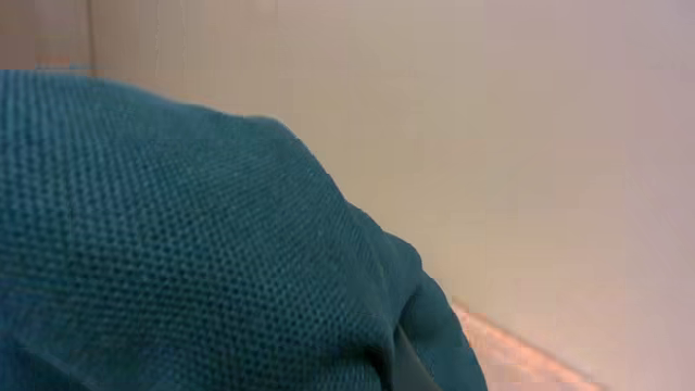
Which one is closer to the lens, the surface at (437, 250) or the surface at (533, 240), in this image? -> The surface at (533, 240)
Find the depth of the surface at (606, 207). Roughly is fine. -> Roughly 0.32 metres
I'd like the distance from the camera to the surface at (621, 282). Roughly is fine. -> Roughly 0.36 metres
